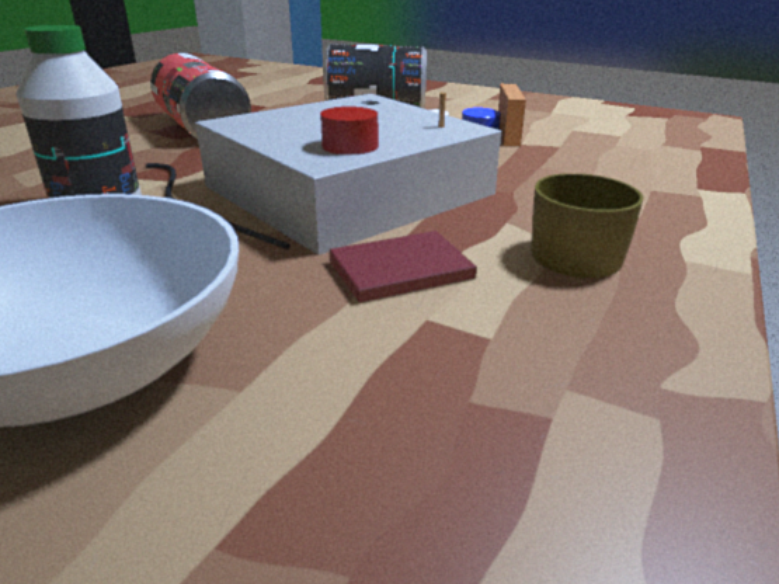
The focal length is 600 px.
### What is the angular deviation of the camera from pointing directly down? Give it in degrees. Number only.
59

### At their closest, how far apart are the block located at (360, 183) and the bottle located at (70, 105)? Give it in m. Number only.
0.050

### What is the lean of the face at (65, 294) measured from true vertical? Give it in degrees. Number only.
57

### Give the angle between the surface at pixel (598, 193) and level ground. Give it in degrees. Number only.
88

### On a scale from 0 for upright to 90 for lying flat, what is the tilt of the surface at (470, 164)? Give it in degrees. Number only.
0

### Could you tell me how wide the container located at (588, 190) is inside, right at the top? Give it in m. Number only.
0.060

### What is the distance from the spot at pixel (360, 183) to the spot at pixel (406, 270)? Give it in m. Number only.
0.072

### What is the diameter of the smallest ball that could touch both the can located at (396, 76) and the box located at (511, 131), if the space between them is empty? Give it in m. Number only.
0.079

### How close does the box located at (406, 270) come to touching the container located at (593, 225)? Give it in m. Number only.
0.045

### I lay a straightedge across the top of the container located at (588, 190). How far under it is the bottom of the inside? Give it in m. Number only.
0.037

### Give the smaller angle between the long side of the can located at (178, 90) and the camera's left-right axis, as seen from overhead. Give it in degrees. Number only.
59

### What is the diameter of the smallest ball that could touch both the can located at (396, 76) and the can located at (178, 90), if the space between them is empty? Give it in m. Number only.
0.093

